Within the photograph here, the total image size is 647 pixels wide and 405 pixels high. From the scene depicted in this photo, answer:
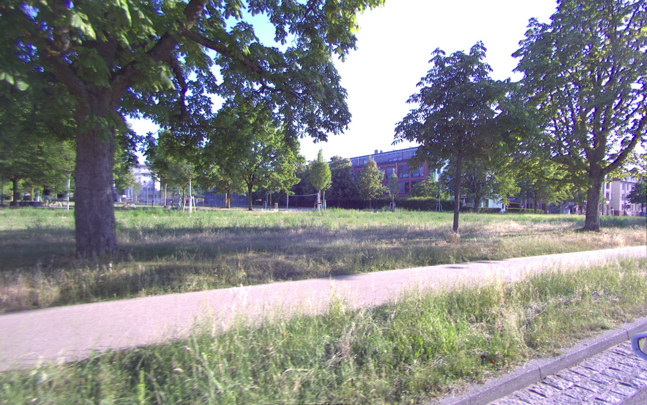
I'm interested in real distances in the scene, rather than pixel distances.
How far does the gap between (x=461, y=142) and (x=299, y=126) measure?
5.56 m

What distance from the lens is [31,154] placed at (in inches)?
1230

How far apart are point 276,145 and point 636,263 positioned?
27.6 meters

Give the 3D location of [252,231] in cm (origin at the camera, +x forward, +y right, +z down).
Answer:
(1102, -243, 84)

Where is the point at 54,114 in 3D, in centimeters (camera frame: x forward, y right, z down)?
(802, -656, -208)

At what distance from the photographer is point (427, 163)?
1121cm

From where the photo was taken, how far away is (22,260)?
5.15 meters

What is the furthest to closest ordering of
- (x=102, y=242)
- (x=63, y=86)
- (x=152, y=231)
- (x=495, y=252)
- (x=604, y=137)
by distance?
(x=604, y=137), (x=152, y=231), (x=495, y=252), (x=102, y=242), (x=63, y=86)

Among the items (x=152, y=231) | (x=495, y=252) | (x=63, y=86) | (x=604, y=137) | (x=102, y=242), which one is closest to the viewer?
(x=63, y=86)

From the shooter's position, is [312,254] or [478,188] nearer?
[312,254]

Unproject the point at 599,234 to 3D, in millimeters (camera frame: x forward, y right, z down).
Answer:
(13164, 10878, 1132)

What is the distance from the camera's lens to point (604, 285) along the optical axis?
224 inches

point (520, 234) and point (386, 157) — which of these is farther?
point (386, 157)

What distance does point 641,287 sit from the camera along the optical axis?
566cm

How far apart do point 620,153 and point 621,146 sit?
0.32 meters

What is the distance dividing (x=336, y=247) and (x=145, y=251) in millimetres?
3836

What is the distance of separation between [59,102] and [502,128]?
11885 mm

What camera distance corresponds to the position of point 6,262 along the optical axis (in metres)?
4.92

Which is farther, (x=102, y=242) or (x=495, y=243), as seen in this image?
(x=495, y=243)

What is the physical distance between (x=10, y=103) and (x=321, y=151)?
77.7 feet

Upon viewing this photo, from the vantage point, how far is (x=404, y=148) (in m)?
71.8

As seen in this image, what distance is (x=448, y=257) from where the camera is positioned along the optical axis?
800cm

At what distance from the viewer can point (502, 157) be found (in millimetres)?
17615
